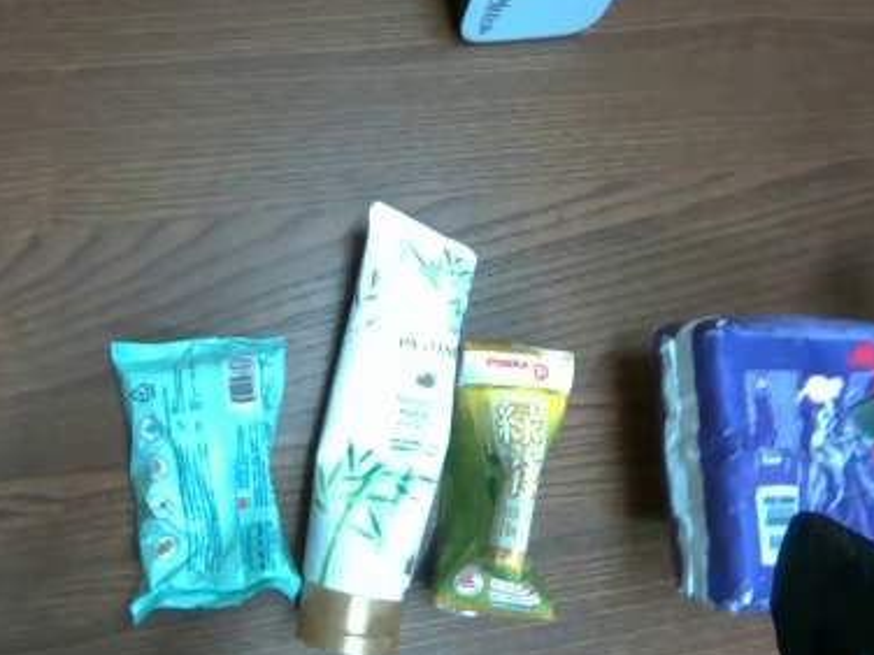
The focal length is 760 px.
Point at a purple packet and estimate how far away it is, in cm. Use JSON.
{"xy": [772, 456], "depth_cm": 33.3}
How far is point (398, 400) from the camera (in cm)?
36.8
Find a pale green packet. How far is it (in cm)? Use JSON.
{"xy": [205, 386], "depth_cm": 36.6}
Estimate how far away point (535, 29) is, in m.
0.445
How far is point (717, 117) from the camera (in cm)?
46.9
